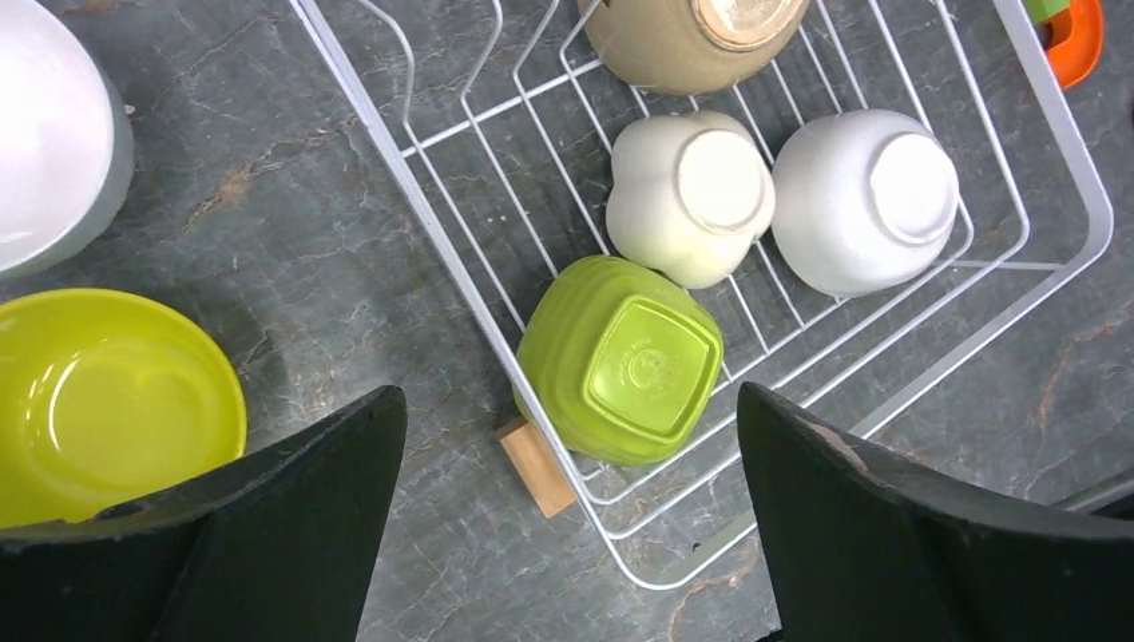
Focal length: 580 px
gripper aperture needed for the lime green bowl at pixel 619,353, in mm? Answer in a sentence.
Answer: To fit around the lime green bowl at pixel 619,353, the fingers should spread 93 mm.
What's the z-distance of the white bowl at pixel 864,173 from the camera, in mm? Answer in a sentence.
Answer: The white bowl at pixel 864,173 sits 297 mm from the camera.
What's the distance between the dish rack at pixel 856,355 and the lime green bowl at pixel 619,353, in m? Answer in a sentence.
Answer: The distance separating the dish rack at pixel 856,355 and the lime green bowl at pixel 619,353 is roughly 0.210 m.
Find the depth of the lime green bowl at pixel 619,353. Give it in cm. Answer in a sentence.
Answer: The lime green bowl at pixel 619,353 appears at a camera distance of 26.2 cm.
